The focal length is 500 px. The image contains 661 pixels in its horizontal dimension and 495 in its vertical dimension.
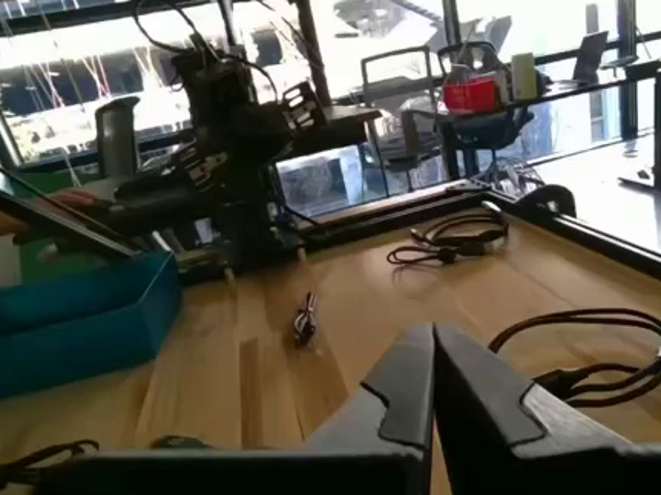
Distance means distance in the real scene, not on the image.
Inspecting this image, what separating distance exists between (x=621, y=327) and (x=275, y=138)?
1.299 feet

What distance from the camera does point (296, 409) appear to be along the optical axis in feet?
1.343

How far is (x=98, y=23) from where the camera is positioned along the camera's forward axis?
337.7 centimetres

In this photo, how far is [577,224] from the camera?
594mm

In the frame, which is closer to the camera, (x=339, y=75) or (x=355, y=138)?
(x=355, y=138)

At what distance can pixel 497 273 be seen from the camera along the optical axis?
0.553 meters

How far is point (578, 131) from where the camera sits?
4.001 meters

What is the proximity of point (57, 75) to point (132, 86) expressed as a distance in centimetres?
45.1

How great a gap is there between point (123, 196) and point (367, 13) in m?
2.796

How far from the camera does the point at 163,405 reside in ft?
1.527

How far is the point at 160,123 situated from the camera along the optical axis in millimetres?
3562

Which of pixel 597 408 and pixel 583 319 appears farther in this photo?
pixel 583 319

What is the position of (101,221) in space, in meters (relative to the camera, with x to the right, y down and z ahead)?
(-0.460, -0.052, 1.067)

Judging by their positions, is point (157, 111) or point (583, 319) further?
point (157, 111)

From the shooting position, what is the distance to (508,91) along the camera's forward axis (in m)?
2.445

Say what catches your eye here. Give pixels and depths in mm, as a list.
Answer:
- coil [595,354]: 375 mm

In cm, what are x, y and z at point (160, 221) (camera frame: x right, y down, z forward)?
(-35.9, -5.5, 110.9)

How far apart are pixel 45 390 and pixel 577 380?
20.60 inches
